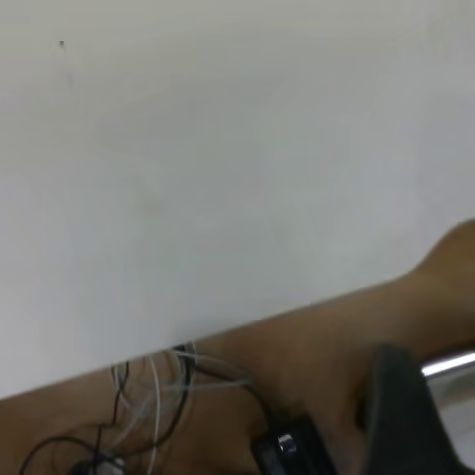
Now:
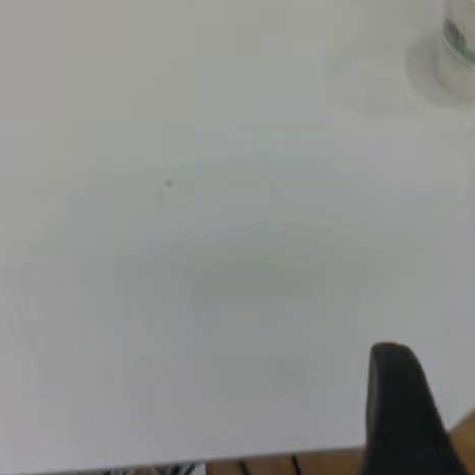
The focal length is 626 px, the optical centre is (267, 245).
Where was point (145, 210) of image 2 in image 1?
[45, 89]
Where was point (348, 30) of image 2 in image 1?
out of view
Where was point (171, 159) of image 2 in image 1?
[58, 16]
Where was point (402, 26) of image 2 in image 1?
out of view
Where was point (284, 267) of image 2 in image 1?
[222, 126]
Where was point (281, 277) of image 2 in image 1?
[221, 139]
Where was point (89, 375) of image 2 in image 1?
[43, 289]
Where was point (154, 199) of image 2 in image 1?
[52, 72]
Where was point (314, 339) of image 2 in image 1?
[270, 201]
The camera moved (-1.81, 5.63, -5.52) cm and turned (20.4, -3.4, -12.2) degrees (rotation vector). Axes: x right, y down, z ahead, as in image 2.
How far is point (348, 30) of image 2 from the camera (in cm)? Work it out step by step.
Same point in image 1: out of view, so can't triangulate
Depth: about 60.9 cm
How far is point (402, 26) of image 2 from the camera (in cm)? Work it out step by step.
Same point in image 1: out of view, so can't triangulate
Depth: about 60.8 cm
